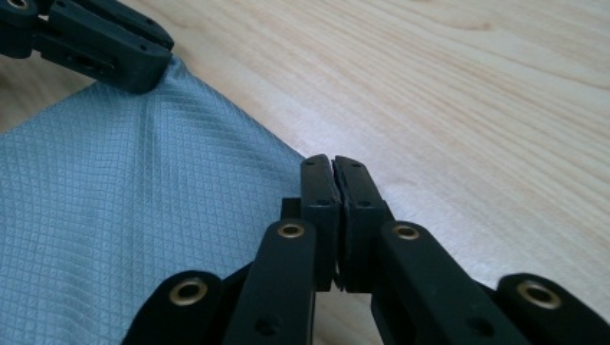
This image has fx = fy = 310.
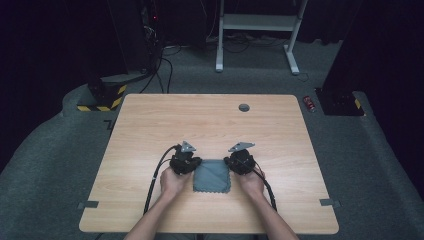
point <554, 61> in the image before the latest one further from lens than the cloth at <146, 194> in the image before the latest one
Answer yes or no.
Yes
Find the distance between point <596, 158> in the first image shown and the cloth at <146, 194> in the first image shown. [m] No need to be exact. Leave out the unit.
0.16
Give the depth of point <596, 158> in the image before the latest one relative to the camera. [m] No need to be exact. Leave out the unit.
0.12
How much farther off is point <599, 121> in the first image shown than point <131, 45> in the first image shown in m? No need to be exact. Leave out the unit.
0.02
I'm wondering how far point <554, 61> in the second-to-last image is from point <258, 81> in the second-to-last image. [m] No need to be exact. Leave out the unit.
0.13
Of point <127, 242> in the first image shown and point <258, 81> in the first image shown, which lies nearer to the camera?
point <127, 242> in the first image shown
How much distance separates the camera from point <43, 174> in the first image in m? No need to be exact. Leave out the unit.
0.11
